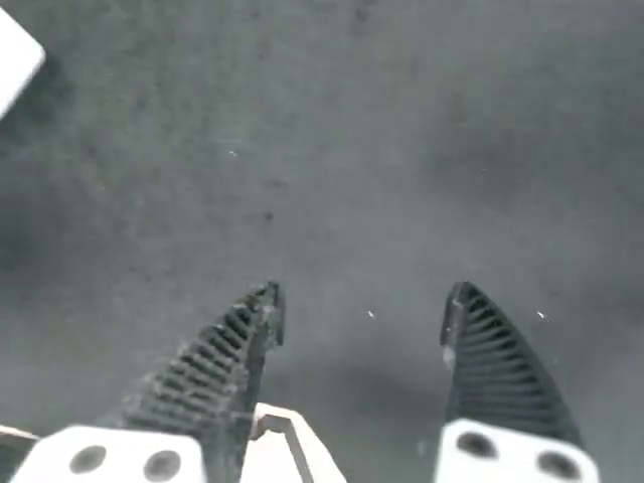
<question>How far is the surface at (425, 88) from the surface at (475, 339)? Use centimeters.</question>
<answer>10.2 cm or so.</answer>
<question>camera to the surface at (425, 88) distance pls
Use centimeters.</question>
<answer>I'd estimate 16.8 cm.</answer>
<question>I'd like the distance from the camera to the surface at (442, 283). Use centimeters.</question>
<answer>It's 19.7 cm away.</answer>
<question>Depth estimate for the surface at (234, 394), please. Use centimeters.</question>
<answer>Around 9.2 cm.</answer>
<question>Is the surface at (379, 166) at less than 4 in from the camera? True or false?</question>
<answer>False</answer>
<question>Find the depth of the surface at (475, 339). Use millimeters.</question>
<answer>It's about 104 mm away.</answer>
